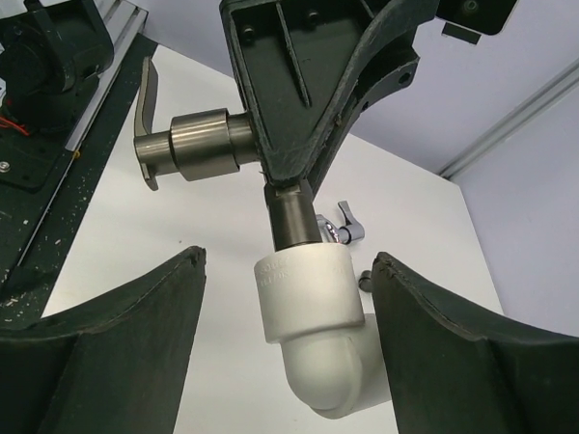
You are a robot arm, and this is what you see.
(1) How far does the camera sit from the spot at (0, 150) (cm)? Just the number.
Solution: 37.9
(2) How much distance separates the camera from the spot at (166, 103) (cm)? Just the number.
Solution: 54.5
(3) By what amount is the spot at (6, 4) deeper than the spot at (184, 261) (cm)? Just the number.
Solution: 17.8
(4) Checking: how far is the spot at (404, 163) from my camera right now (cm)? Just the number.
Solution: 79.7
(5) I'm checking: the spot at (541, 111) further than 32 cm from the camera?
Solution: yes
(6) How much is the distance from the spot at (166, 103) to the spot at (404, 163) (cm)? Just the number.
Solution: 49.5
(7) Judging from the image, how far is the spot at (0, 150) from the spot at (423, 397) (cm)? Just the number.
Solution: 44.8
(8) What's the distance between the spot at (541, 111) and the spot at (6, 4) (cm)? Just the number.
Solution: 85.5
